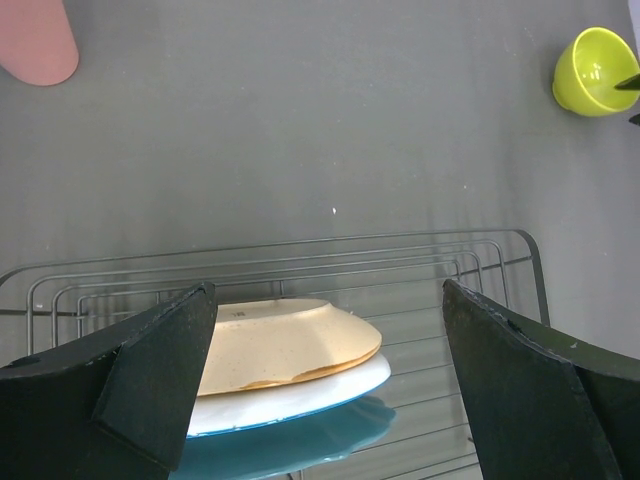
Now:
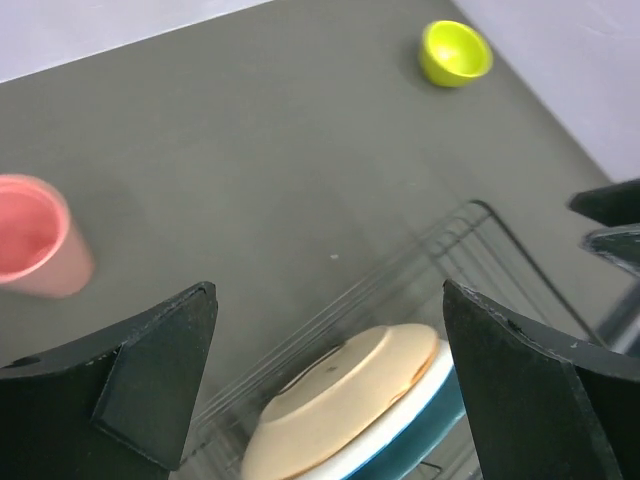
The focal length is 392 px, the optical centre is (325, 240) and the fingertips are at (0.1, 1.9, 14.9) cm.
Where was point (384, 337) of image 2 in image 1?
[314, 309]
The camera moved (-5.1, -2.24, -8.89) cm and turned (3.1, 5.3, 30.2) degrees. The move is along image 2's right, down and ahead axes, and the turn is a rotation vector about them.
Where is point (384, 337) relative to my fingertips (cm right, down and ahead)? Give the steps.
In image 1: (314, 309)
Lens distortion: small
Without the rotation = (314, 309) rotated by (-3.1, -5.3, -30.2) degrees = (321, 336)
Disparity in x = 321 - 384 = -63 px
Pixels from centre = 321 - 325 = -4 px
Depth = (focal length * move right - pixels from centre * move ahead) / disparity = (392 * (-5.1) - (-4) * (-8.89)) / (-63) = (-1999.2 - 35.56) / (-63) = -2034.76 / (-63) = 32.3 cm
Right of the camera = (x - centre x) * depth / focal length = (384 - 325) * 32.3 / 392 = 4.9 cm
Down from the camera = (y - centre y) * depth / focal length = (337 - 240) * 32.3 / 392 = 8.0 cm
From the fingertips = (right, down, depth) - fingertips = (4.9, 8.0, 32.3) - (0.1, 1.9, 14.9) = (4.8, 6.1, 17.4) cm
Is that point where the fingertips would close? no
